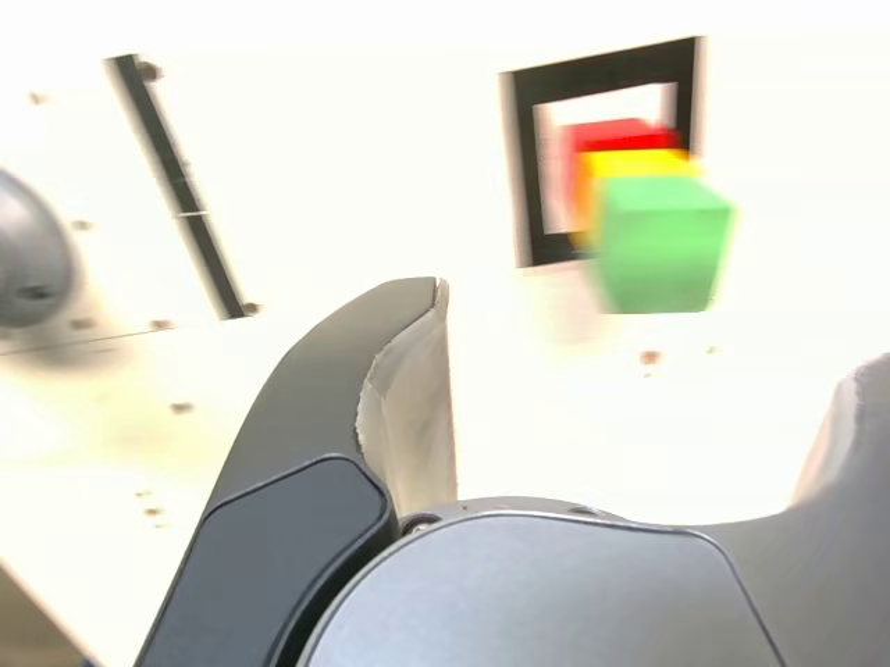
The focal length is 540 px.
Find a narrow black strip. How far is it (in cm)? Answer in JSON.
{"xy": [125, 66], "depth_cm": 26.6}
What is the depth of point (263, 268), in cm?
32.2
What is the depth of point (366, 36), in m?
0.258
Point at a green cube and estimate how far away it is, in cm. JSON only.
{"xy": [665, 228], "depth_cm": 18.1}
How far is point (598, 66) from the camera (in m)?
0.264
